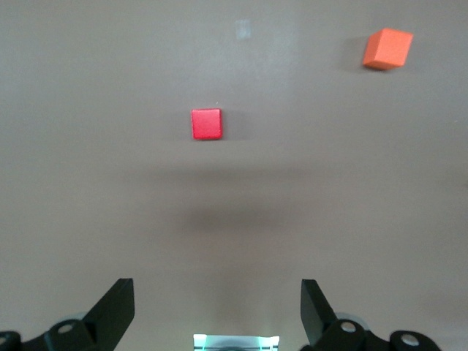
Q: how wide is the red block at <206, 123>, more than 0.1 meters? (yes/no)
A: no
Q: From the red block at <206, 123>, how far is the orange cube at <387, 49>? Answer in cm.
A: 31.8
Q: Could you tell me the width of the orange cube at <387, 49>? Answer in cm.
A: 6.7
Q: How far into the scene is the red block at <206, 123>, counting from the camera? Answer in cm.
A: 48.2
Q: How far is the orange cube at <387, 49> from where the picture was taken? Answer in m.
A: 0.453
